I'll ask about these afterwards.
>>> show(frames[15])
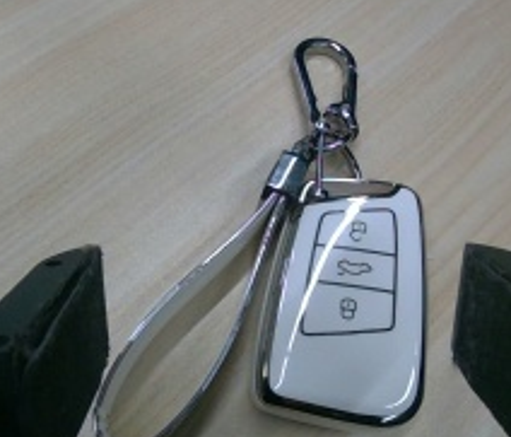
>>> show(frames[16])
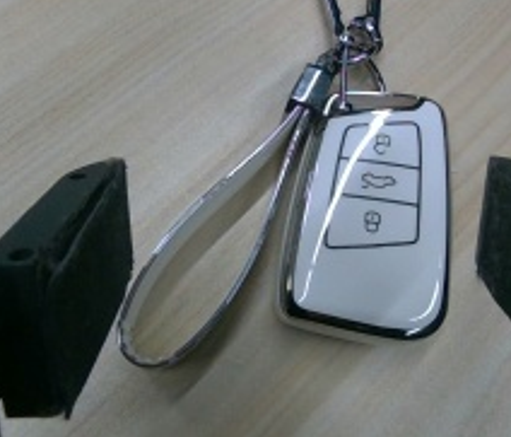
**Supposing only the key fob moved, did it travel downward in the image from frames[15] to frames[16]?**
no

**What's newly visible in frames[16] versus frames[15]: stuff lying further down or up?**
down

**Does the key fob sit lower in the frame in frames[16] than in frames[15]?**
no

